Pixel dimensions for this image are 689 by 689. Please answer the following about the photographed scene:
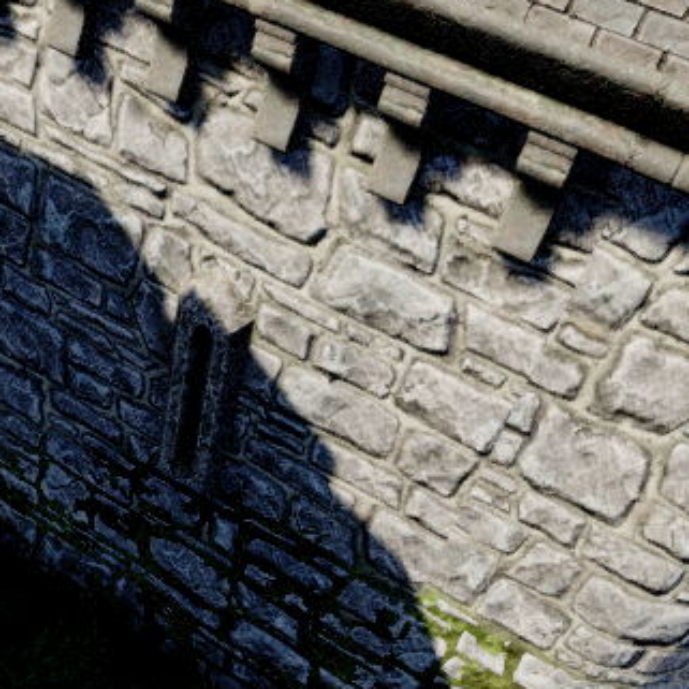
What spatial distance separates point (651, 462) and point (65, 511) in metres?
7.24

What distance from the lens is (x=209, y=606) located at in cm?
836

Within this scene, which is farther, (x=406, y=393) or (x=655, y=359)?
(x=406, y=393)

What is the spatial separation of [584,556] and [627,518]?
22.4 inches

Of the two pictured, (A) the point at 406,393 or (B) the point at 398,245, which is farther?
(A) the point at 406,393

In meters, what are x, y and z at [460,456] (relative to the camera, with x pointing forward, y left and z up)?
(5.83, -1.01, -0.99)

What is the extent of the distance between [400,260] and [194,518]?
164 inches

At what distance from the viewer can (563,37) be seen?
12.7 feet

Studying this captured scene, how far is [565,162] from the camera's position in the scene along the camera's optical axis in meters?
4.26

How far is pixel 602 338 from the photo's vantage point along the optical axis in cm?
490

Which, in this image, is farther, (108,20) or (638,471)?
(108,20)

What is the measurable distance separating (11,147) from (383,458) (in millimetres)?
4595

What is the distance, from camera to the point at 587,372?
504 centimetres

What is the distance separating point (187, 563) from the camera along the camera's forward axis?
821 centimetres

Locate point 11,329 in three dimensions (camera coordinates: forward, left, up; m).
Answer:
(7.95, 3.74, 0.12)

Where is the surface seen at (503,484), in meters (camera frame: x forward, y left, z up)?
(5.74, -1.36, -1.22)

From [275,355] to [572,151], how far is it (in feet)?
10.5

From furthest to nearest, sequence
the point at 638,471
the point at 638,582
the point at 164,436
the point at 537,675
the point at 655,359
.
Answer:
the point at 164,436
the point at 537,675
the point at 638,582
the point at 638,471
the point at 655,359

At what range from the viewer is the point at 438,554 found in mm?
6362

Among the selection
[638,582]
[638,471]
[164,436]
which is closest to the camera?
[638,471]

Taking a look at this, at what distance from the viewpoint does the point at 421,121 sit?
180 inches

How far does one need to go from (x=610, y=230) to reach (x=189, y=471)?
486 centimetres

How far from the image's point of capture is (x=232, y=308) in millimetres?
6263
